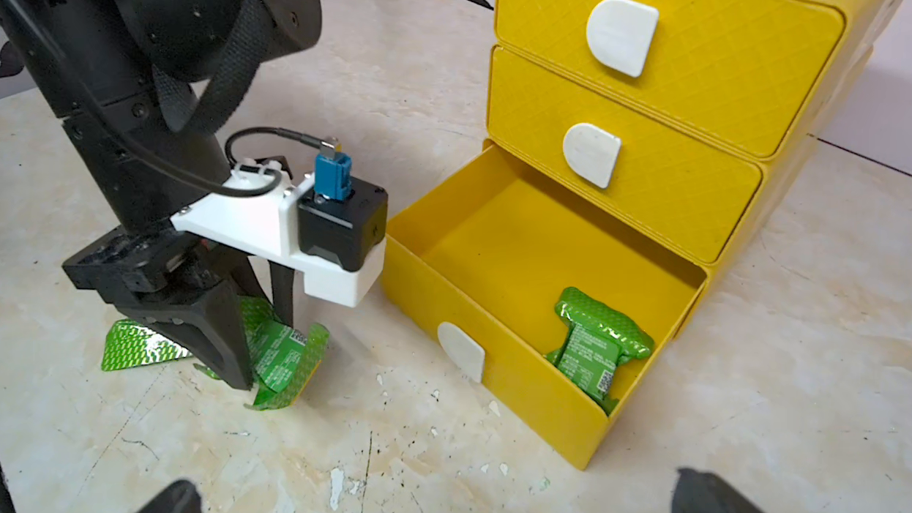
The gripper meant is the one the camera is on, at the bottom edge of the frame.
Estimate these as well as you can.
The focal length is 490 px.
> Sideways adjustment for the yellow drawer at 500,238? Tell me briefly.
Approximately 1.9 inches right.
> i need the depth for the yellow drawer at 500,238
Tell me briefly.
About 16.7 inches.
